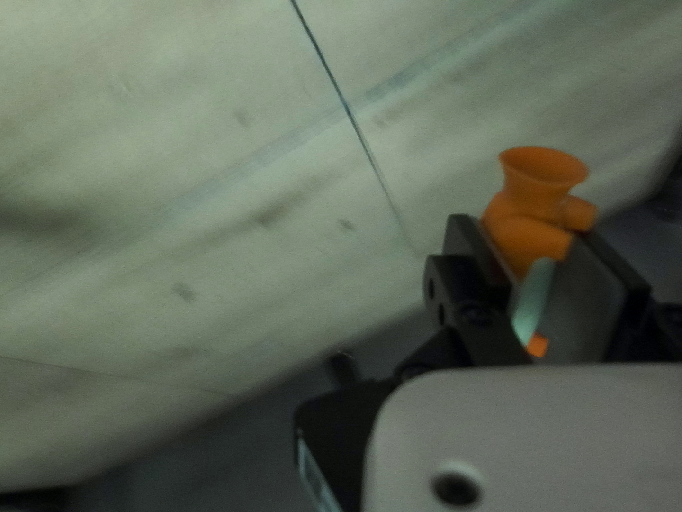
Compute the depth of the point at (53, 267) in camera coordinates.

27.5 cm.

Is the separation between the point at (166, 244) and the camera under 40 cm? Return a boolean.

True

Less than 10 cm from the camera: is that where the point at (143, 83) is? Return a boolean.

False

What depth does the camera see the point at (630, 23) at?

29.5 cm.

